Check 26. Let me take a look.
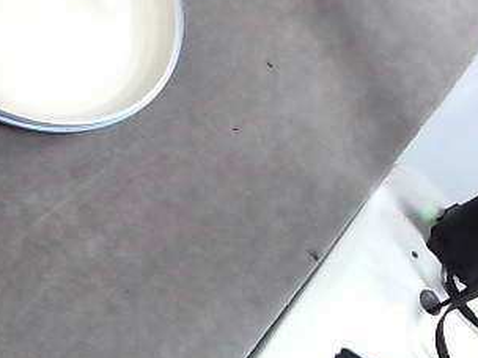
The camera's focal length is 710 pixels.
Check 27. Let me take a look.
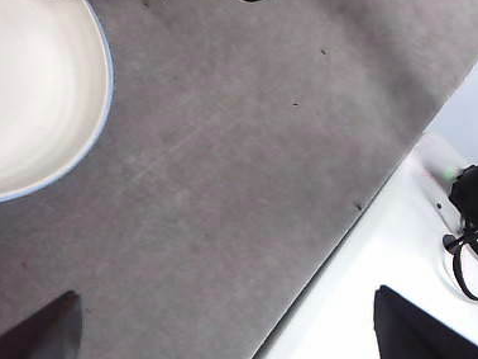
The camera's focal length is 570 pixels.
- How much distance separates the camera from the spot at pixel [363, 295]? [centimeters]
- 46.5 cm
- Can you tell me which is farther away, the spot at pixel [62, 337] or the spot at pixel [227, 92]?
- the spot at pixel [227, 92]
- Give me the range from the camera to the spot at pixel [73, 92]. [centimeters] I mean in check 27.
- 37.4 cm
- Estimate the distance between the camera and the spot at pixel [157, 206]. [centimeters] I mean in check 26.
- 45.4 cm
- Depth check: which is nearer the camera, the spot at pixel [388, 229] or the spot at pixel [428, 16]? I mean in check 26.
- the spot at pixel [388, 229]
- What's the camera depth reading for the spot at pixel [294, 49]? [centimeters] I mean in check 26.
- 60.5 cm
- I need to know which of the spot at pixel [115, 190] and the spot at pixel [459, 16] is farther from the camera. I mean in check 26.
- the spot at pixel [459, 16]
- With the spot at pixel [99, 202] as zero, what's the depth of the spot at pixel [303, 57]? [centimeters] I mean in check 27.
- 15.9 cm
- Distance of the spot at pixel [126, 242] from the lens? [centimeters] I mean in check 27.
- 38.5 cm
